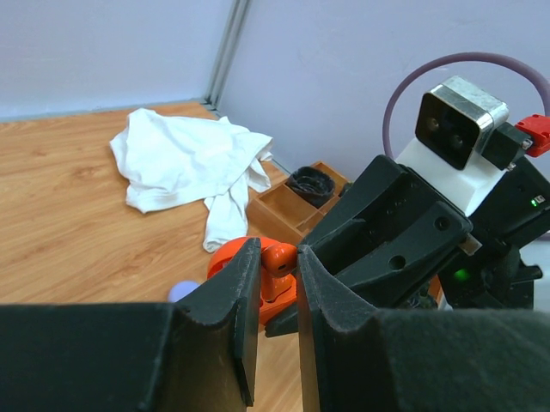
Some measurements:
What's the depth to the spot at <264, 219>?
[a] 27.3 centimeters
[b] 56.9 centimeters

[b] 56.9 centimeters

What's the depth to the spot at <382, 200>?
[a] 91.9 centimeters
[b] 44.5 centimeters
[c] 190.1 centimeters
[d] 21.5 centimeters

[d] 21.5 centimeters

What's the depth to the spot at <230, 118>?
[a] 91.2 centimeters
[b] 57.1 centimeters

[a] 91.2 centimeters

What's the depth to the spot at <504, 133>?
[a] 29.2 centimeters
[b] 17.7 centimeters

[b] 17.7 centimeters

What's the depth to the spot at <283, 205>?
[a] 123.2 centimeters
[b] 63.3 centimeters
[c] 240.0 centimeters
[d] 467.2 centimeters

[b] 63.3 centimeters

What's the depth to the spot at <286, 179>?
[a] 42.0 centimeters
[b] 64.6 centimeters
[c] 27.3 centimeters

[b] 64.6 centimeters

